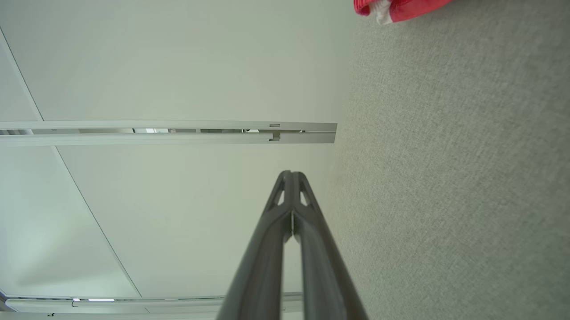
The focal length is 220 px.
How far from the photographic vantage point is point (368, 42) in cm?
28.3

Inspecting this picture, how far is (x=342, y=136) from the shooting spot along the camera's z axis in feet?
1.227

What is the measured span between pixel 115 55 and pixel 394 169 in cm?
71.8

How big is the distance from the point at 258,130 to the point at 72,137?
56.0cm

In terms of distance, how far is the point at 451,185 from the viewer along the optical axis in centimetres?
15.1

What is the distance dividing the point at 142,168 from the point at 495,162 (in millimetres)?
835

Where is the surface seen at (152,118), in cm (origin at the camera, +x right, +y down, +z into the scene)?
(-39.9, -12.3, 65.4)

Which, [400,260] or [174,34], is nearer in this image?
[400,260]

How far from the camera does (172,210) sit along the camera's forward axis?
80.5cm

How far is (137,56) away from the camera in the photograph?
574mm

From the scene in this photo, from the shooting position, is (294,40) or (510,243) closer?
(510,243)

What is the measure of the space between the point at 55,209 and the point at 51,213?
0.033 meters

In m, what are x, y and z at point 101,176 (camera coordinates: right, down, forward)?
(-0.610, 0.056, 0.714)

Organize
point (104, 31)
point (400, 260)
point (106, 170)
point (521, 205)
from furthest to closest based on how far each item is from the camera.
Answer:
1. point (106, 170)
2. point (104, 31)
3. point (400, 260)
4. point (521, 205)

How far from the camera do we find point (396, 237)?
8.50 inches

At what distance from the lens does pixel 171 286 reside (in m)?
0.949

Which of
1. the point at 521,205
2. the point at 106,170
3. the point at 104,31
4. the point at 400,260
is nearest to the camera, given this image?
the point at 521,205

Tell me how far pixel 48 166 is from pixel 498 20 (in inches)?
41.88

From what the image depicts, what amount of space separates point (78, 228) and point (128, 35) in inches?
29.43

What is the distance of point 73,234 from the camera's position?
2.696 feet

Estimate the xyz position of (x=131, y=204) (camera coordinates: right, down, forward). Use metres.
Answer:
(-0.548, 0.160, 0.772)

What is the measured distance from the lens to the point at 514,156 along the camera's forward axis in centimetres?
11.2

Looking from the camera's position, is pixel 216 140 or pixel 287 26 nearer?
pixel 287 26
